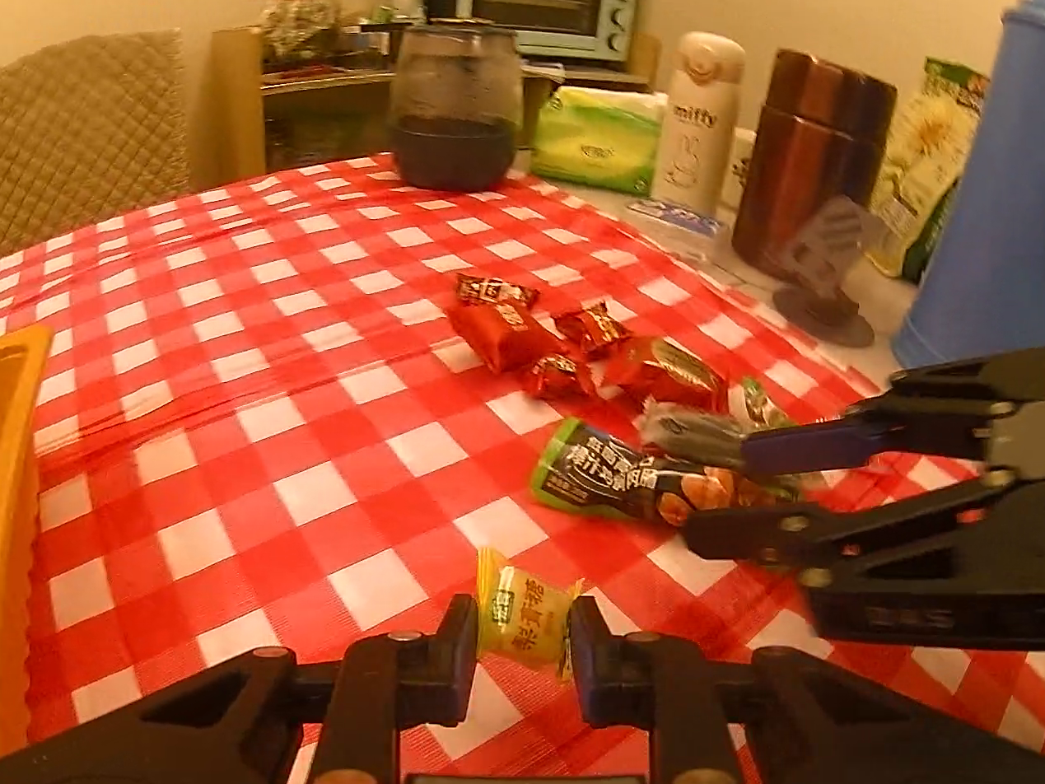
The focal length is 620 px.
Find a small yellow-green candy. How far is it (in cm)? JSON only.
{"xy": [522, 619], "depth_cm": 15.0}
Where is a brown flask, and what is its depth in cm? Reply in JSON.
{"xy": [814, 154], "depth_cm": 41.1}
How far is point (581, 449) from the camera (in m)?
0.26
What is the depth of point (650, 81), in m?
1.23
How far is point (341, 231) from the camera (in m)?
0.45
